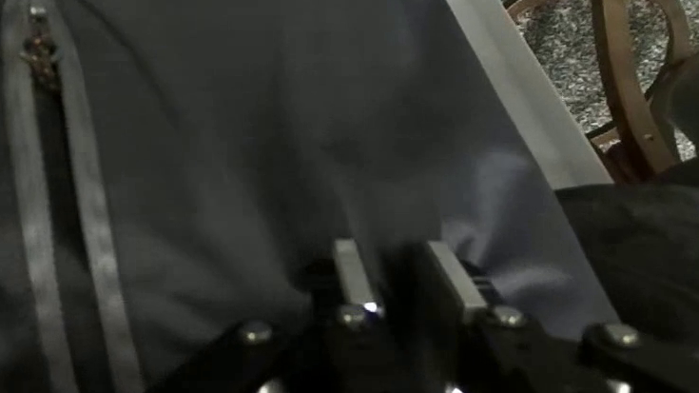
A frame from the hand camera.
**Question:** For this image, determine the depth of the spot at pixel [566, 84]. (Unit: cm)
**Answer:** 97 centimetres.

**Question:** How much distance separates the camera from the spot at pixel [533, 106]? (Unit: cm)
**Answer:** 36 centimetres.

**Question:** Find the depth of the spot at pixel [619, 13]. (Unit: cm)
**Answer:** 75 centimetres.

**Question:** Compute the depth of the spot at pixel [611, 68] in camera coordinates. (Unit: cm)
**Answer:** 74 centimetres.

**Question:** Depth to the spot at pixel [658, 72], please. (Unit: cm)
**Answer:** 88 centimetres.

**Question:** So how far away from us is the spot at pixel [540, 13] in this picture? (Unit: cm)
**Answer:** 89 centimetres.

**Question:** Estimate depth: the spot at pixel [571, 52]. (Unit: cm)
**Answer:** 93 centimetres.

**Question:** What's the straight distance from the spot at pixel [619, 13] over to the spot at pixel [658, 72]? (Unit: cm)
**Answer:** 17 centimetres.

